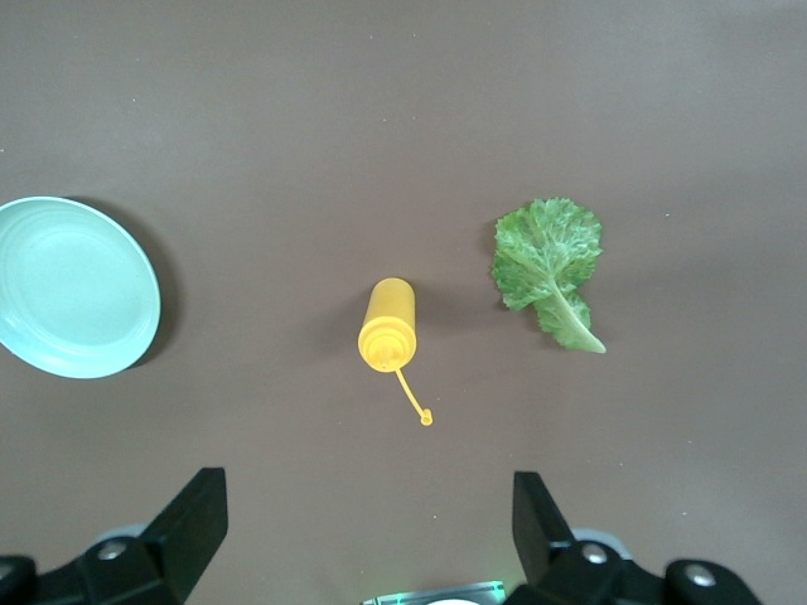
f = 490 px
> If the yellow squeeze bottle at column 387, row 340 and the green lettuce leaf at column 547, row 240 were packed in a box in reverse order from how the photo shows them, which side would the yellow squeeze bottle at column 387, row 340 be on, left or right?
right
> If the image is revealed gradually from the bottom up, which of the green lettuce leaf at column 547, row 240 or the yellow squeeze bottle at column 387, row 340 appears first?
the yellow squeeze bottle
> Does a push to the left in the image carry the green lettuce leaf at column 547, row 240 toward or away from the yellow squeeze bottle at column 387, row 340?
toward
